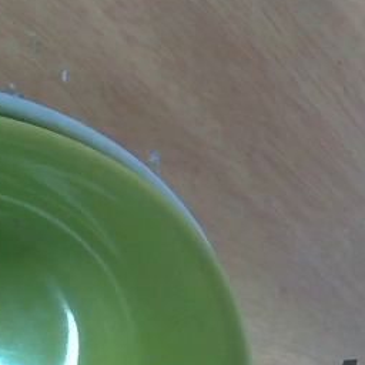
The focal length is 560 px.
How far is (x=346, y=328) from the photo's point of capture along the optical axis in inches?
8.45

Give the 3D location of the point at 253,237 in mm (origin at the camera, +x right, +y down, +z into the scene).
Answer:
(24, 19, 189)

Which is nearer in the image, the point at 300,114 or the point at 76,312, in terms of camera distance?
the point at 76,312

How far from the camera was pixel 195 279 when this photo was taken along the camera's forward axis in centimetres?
11.9

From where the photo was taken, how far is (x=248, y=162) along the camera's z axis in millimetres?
184

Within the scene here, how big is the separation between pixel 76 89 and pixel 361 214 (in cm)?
11.5

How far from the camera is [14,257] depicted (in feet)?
0.47

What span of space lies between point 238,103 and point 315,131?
0.03 metres

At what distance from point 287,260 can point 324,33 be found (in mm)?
79

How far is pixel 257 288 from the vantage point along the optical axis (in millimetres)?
193

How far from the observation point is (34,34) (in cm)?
15.1

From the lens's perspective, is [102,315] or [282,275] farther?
[282,275]

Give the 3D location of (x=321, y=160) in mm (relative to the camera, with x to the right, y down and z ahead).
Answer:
(49, -8, 196)

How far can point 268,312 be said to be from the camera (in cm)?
19.7

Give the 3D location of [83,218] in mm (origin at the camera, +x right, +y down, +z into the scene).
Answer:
(-21, 8, 126)

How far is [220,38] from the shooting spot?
0.566ft

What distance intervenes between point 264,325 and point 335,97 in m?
0.09

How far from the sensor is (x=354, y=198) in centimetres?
20.5

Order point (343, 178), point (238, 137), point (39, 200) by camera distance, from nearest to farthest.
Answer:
point (39, 200), point (238, 137), point (343, 178)

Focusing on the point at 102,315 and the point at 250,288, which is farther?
the point at 250,288

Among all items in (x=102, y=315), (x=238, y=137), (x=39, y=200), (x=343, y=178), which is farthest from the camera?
(x=343, y=178)

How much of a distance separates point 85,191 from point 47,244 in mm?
35
